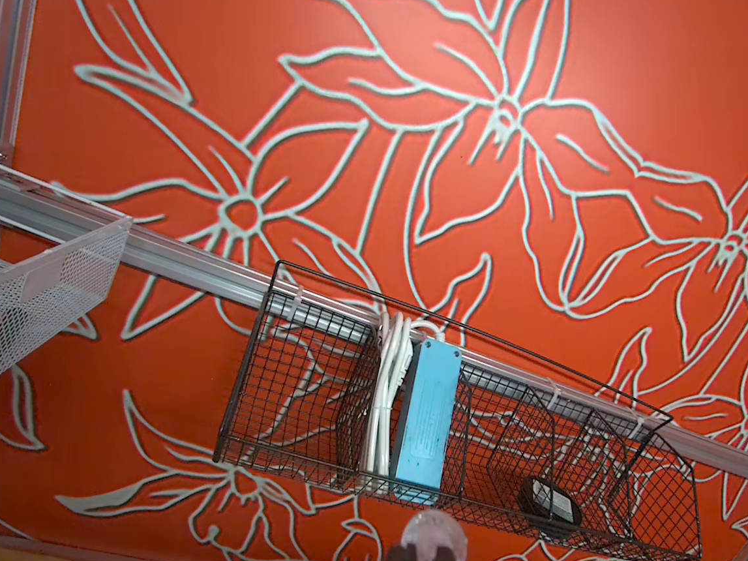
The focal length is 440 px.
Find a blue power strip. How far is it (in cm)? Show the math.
Position in the image: (434, 372)
Endpoints: (401, 408), (451, 417)
Size in the image = sqrt((451 - 401)**2 + (417 - 408)**2) = 51 px
Physical size ~ 5.5 cm
Distance = focal length * physical size / size in the image = 440 * 5.5 / 51 = 47.5 cm
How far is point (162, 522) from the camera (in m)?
0.56
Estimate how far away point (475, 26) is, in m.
0.43
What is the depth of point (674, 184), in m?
0.54
